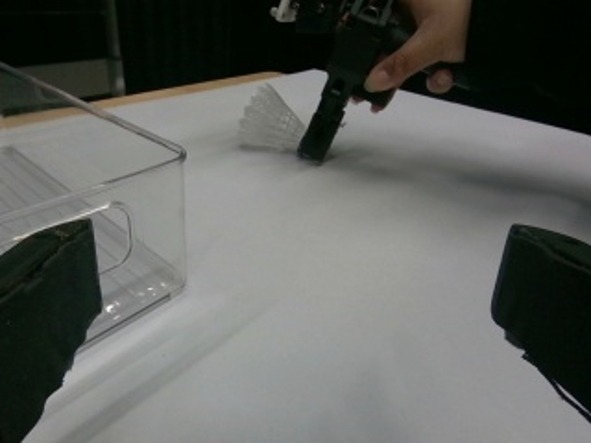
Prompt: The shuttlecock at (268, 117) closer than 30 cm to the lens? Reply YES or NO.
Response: NO.

